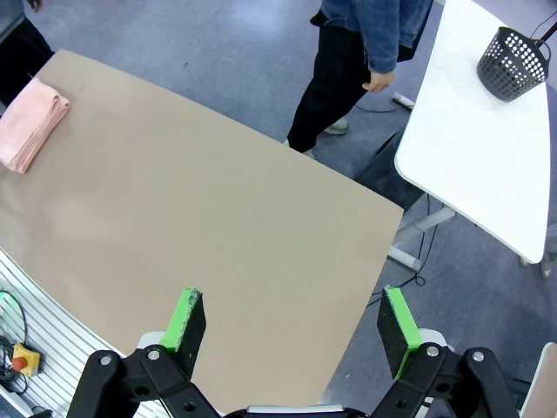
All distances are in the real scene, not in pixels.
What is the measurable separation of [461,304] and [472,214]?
113.7 cm

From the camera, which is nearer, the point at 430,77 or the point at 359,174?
the point at 430,77

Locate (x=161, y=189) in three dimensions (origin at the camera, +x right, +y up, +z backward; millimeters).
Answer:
(-270, 58, -683)

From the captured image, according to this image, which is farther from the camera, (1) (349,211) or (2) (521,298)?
(2) (521,298)

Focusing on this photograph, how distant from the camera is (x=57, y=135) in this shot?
0.695m

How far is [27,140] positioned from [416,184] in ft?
3.519

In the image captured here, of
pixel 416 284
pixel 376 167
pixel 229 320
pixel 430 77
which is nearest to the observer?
pixel 229 320

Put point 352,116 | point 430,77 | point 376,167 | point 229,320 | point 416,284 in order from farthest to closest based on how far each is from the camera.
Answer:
1. point 352,116
2. point 416,284
3. point 376,167
4. point 430,77
5. point 229,320

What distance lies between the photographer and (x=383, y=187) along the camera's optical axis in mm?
1470

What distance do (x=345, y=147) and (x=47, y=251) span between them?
1613mm

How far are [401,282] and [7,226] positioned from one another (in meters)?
1.750

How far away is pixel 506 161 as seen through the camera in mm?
828

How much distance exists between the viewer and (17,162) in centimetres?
64.2

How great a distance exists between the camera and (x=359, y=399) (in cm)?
144.3

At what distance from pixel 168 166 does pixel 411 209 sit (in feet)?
4.757

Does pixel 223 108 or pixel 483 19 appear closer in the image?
pixel 483 19

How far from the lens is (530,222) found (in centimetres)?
77.6

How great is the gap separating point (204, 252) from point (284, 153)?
0.965 feet

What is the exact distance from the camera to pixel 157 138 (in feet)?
2.353

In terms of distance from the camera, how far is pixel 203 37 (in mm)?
1926

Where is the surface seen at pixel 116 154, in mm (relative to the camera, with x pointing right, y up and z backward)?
(-403, 149, -696)

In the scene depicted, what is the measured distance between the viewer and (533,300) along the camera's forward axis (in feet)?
5.401

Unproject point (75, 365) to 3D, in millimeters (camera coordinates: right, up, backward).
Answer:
(-565, -416, -669)
